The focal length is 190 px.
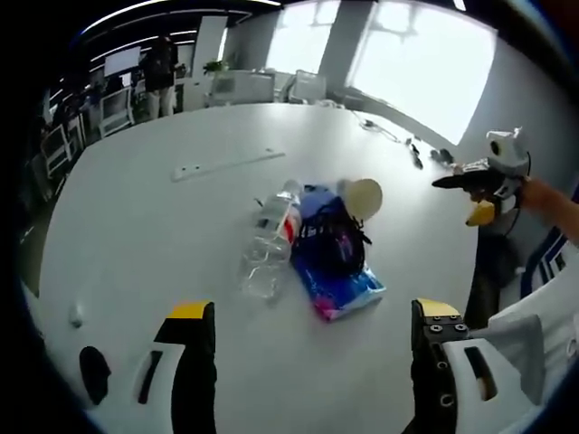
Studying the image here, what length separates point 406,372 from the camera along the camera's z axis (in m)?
0.173

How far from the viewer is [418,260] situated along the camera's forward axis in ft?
1.072

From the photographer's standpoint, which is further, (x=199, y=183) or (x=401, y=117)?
(x=401, y=117)

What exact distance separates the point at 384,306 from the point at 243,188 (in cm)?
31.7

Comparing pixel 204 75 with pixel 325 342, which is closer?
pixel 325 342

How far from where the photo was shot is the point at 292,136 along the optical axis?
59.0 centimetres

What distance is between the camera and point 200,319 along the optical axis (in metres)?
0.079

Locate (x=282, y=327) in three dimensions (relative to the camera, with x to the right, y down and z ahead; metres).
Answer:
(-0.029, 0.121, 0.198)

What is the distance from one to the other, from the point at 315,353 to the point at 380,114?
264.1cm

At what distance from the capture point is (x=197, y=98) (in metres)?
1.927

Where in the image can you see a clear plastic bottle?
(264,244)

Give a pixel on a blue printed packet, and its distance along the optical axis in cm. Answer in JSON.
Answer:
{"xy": [339, 280], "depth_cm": 24.5}

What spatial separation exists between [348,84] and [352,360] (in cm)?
297.0

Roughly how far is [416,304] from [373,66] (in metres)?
2.918

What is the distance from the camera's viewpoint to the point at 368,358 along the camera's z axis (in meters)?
0.187

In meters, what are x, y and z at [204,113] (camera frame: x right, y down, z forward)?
(-0.446, -0.474, 0.644)

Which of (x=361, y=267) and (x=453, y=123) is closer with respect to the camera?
(x=361, y=267)

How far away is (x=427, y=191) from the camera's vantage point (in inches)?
22.70

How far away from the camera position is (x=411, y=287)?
277 mm
